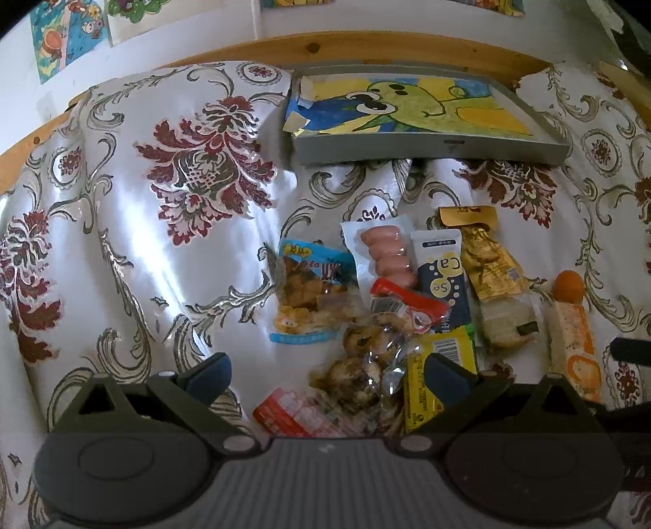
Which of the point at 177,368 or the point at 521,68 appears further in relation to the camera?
the point at 521,68

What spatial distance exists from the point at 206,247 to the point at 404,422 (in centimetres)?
20.5

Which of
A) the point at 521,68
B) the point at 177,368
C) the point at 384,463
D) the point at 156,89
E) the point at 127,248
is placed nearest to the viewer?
the point at 384,463

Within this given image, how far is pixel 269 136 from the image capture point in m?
0.306

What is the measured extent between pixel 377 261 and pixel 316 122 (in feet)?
0.697

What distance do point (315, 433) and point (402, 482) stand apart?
0.412 ft

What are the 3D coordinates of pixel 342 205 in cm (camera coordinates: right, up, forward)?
(1.4, 7.5, 29.0)

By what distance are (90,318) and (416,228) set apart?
0.968 feet

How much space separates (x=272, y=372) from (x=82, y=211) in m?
0.248

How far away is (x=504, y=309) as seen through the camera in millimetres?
207

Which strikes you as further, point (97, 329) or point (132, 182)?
point (132, 182)

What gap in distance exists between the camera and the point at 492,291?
238mm

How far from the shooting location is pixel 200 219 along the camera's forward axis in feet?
0.819

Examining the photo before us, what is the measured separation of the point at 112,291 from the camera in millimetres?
197

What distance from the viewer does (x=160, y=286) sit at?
0.641 ft

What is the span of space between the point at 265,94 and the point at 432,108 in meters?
0.236

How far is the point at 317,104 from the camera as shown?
0.378 meters

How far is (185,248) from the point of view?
23.6 cm

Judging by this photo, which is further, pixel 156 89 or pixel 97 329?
pixel 156 89

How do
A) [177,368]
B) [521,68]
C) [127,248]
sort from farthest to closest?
[521,68]
[127,248]
[177,368]

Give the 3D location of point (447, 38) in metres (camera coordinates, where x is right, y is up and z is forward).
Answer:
(0.205, 0.418, 0.359)

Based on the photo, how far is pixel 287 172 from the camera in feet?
1.022

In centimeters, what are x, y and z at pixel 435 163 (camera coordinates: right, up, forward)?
(11.6, 12.9, 29.5)
